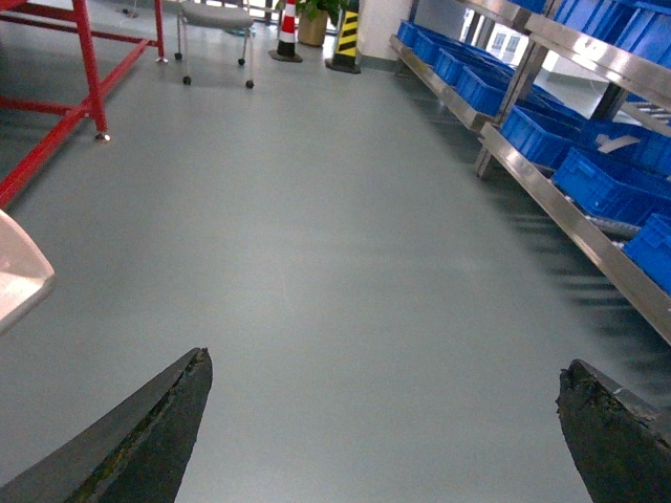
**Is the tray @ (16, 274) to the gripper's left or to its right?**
Left, no doubt.

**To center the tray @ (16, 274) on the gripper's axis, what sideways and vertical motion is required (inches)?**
Move the gripper 6.6 inches left and 1.5 inches down.

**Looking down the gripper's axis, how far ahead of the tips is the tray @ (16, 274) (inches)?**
The tray @ (16, 274) is 3.7 inches ahead.

